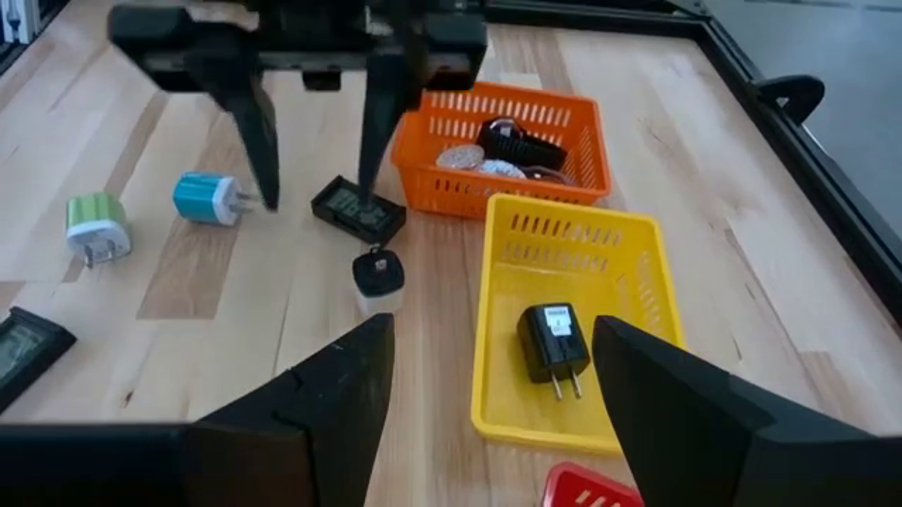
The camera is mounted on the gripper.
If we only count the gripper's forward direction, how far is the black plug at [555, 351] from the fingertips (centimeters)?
13.0 centimeters
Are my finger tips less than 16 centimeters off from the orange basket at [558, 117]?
no
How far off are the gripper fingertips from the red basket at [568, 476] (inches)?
5.0 inches
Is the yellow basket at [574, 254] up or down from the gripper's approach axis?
down
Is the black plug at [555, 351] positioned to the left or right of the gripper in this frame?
right
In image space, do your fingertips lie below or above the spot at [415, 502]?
above
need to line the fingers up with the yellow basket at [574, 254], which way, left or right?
right
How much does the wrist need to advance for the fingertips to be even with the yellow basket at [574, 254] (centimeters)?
21.1 centimeters
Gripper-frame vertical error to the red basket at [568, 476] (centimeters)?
10.6 centimeters down
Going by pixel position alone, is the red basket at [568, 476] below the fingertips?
yes
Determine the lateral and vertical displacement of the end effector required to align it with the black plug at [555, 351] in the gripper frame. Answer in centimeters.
4.8 centimeters right, then 8.7 centimeters down
